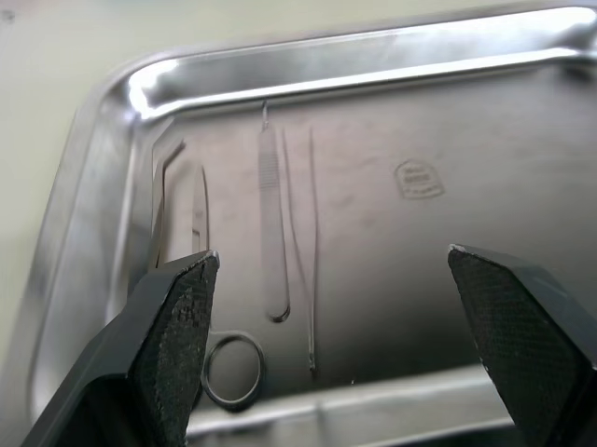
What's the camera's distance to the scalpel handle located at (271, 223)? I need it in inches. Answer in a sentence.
The scalpel handle located at (271, 223) appears at a camera distance of 6.6 in.

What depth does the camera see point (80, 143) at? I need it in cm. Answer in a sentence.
Point (80, 143) appears at a camera distance of 17.4 cm.

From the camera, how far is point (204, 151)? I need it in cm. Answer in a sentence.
In camera coordinates, point (204, 151) has a depth of 19.3 cm.

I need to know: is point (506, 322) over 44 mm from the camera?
Yes.

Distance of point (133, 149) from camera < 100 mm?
No.

